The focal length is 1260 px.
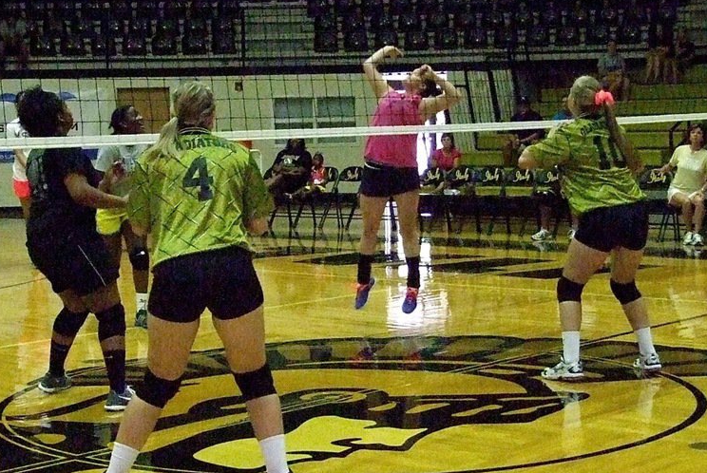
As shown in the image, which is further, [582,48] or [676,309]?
[582,48]

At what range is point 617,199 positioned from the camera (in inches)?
280

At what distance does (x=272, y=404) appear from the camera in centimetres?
495

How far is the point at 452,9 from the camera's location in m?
20.0

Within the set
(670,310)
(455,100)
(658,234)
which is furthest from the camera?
(658,234)

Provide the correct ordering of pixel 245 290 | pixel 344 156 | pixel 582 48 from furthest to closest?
pixel 344 156
pixel 582 48
pixel 245 290

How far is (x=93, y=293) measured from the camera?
6.57 m

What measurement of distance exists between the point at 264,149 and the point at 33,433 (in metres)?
16.0

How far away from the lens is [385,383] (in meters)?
7.29

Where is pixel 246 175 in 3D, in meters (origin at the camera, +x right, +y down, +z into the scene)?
(-0.42, -0.24, 4.91)

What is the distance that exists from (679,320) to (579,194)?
2677 mm

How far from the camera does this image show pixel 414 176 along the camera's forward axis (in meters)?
8.78

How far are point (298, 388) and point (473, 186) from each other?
35.0 feet

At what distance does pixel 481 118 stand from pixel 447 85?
13.0 metres

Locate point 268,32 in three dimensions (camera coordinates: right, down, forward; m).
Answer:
(-1.43, -3.42, 21.09)

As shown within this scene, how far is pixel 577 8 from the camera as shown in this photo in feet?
63.5

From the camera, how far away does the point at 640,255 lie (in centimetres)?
724

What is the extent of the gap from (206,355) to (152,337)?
11.5 feet

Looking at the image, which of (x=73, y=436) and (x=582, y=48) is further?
(x=582, y=48)

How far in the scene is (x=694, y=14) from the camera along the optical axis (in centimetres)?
2114

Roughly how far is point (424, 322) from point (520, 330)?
2.59ft

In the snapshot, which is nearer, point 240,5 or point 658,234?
point 658,234

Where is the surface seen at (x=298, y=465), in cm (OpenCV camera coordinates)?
(-24, 101, 554)
